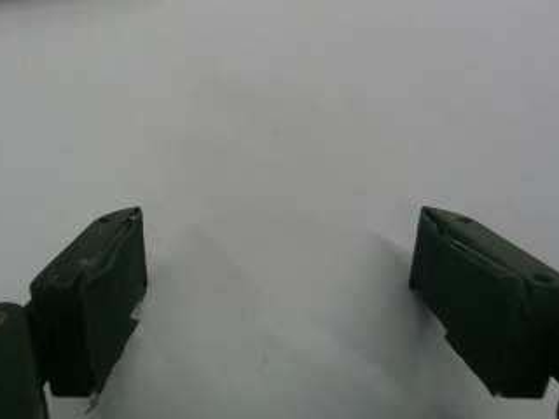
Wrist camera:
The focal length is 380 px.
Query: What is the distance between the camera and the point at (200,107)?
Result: ~0.134 metres
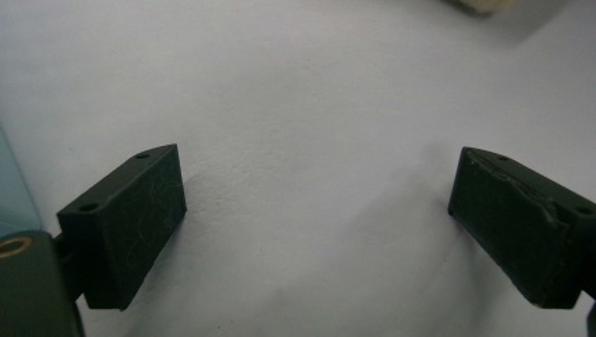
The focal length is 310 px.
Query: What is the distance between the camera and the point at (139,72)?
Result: ~0.121 metres
